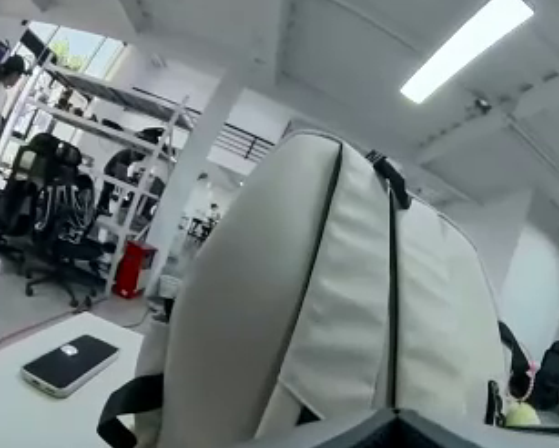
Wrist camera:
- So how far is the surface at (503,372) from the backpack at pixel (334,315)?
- Around 7.9 in
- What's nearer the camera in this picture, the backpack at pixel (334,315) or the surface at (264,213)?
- The backpack at pixel (334,315)
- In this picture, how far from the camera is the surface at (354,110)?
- Around 132.6 in
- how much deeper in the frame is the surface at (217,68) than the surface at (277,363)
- Around 124.1 in
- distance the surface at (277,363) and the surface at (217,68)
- Around 147.9 in
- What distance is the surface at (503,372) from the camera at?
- Around 7.2 in
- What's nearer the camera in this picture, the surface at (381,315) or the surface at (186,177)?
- The surface at (381,315)
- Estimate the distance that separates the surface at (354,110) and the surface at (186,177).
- Around 82.5 in
